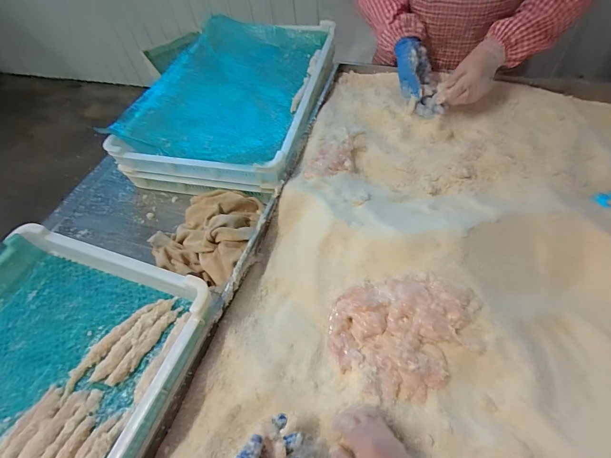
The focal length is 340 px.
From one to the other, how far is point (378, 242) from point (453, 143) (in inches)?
13.18

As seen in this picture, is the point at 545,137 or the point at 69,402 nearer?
the point at 69,402

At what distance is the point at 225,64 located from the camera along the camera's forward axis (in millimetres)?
934

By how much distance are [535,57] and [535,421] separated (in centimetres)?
158.4

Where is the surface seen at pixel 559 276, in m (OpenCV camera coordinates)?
(0.417, 0.078, 0.549)

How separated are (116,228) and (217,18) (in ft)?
2.300

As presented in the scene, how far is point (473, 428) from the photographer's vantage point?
420mm

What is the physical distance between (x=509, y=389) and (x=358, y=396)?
0.196 metres

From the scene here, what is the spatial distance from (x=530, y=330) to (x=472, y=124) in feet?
1.504

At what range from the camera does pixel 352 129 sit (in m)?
0.737

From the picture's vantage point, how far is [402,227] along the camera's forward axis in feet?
1.772

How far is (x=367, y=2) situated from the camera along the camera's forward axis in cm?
79.7

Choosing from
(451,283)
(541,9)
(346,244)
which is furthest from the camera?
(541,9)

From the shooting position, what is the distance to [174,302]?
0.528 metres

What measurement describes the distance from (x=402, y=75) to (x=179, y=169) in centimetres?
52.2

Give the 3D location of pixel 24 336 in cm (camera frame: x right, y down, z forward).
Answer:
(-43.9, 16.8, 52.4)

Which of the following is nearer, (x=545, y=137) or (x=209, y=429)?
(x=209, y=429)

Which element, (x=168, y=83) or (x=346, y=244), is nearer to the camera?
(x=346, y=244)

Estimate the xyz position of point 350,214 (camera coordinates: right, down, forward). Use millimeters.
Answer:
(78, -24, 583)

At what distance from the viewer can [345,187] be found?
2.131 ft

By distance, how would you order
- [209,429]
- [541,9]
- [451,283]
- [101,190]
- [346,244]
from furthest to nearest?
[101,190]
[541,9]
[346,244]
[451,283]
[209,429]

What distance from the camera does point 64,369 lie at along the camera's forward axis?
1.587 feet

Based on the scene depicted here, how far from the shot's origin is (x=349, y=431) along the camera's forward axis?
0.388 meters
